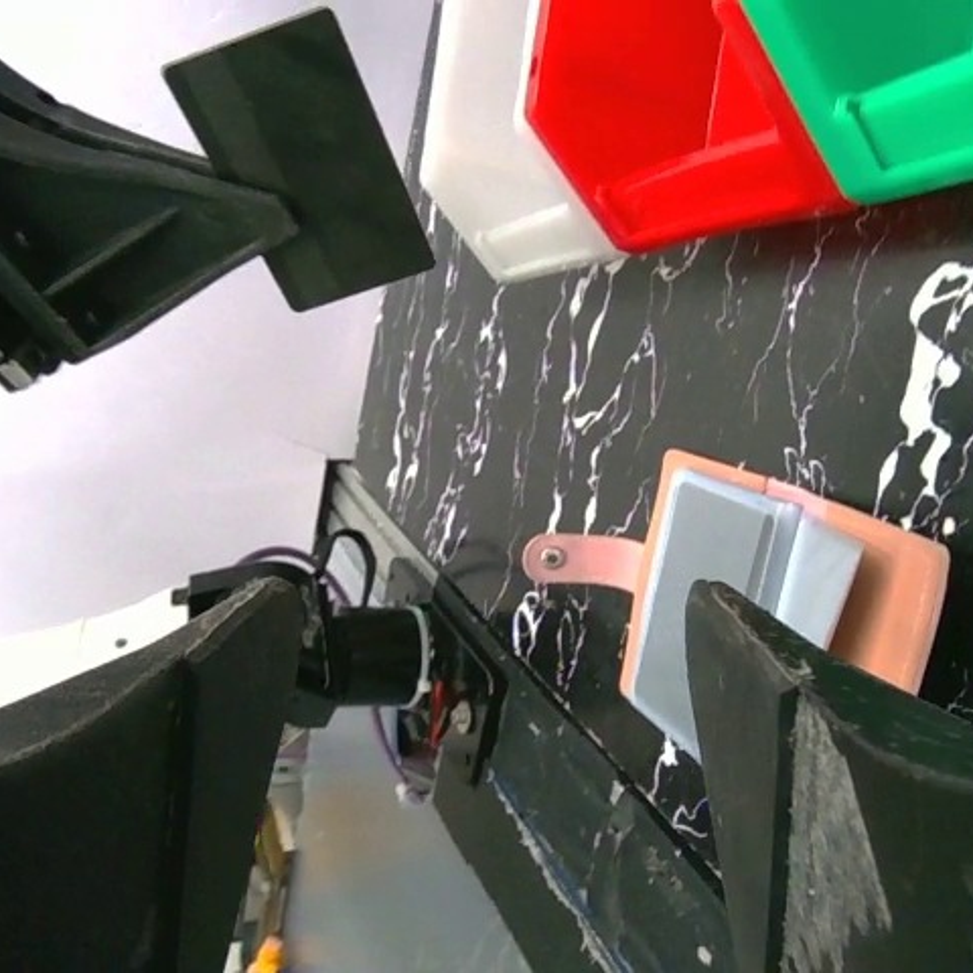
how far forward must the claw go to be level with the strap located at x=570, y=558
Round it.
0.14 meters

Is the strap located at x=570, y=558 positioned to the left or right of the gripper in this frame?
right

